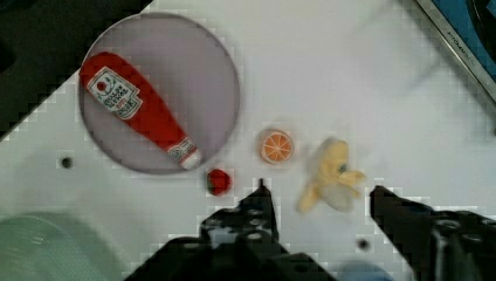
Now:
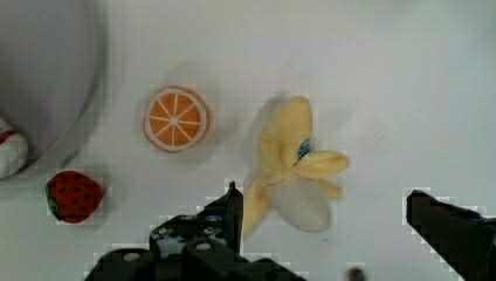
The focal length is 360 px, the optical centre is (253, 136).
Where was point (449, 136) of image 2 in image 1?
[280, 96]
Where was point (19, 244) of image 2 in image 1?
[40, 136]
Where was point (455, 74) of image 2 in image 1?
[287, 64]
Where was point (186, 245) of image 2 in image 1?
on the gripper
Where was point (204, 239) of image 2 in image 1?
on the gripper
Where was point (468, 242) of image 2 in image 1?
on the gripper
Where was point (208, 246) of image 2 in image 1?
on the gripper
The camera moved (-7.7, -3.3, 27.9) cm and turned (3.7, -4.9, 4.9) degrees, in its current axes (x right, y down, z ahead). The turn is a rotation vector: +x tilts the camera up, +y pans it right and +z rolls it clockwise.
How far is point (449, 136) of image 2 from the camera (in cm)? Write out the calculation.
In image 1: (280, 96)
Lens distortion: small
Corrected for the turn = (280, 96) rotated by (-3.7, 4.9, -4.9) degrees = (308, 116)
Parallax in x = 308 - 449 = -141 px
Pixels from centre = 308 - 253 = 55 px
Depth = (focal length × move right - pixels from centre × move ahead) / parallax = (360 × (-7.7) - 55 × 27.9) / (-141) = (-2772 - 1534.5) / (-141) = -4306.5 / (-141) = 30.5 cm
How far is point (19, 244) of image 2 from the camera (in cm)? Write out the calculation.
In image 1: (40, 136)
Lens distortion: small
Corrected for the turn = (40, 136) rotated by (-3.7, 4.9, -4.9) degrees = (81, 175)
Parallax in y = 175 - 244 = -69 px
Pixels from centre = 175 - 136 = 39 px
Depth = (focal length × move down - pixels from centre × move ahead) / parallax = (360 × (-3.3) - 39 × 27.9) / (-69) = (-1188 - 1088.1) / (-69) = -2276.1 / (-69) = 33.0 cm
